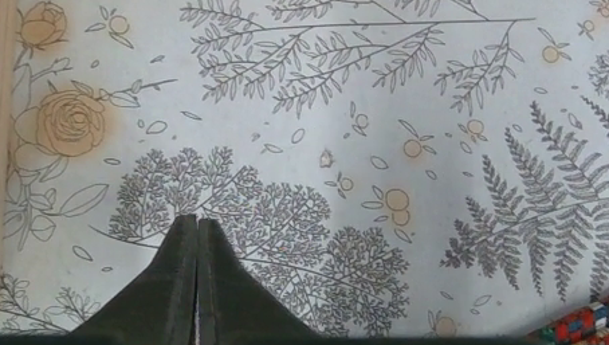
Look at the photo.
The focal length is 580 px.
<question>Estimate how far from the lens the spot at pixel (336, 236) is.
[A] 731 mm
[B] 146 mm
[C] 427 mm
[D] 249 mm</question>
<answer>D</answer>
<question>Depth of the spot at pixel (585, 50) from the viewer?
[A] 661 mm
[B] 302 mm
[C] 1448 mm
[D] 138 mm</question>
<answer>B</answer>
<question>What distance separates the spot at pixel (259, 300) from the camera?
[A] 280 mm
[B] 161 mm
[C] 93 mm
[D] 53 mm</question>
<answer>C</answer>
